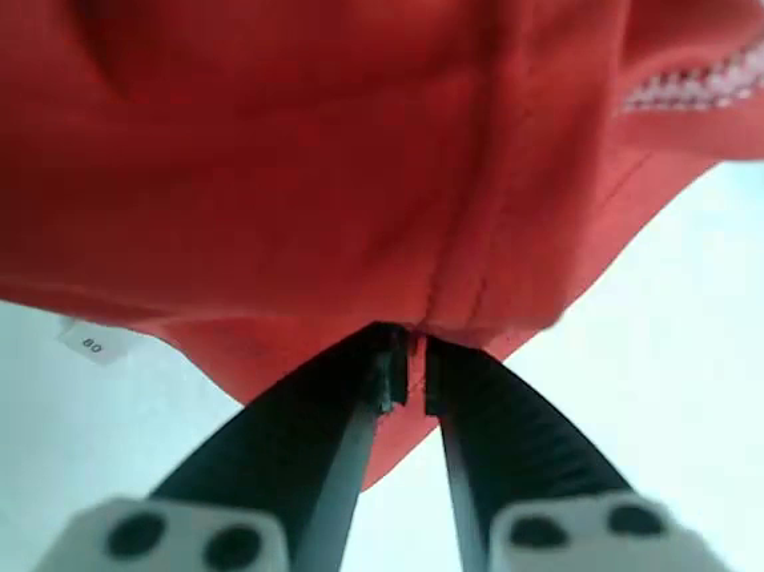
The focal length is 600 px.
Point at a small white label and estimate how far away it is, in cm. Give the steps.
Location: (97, 345)
Edges: (59, 333), (126, 350)
Size in pixels = sqrt((126 - 59)^2 + (350 - 333)^2) = 69 px
Real size ≈ 1.7 cm
Depth = focal length * real size / size in pixels = 600 * 1.7 / 69 = 14.8 cm
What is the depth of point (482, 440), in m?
0.096
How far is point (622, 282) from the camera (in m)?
0.154
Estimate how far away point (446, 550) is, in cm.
17.4
